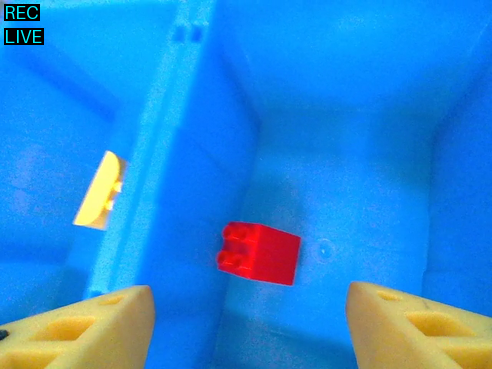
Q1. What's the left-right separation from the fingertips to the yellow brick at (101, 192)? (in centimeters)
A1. 12 centimeters to the left.

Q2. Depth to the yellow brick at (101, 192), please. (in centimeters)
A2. ~24 centimeters.

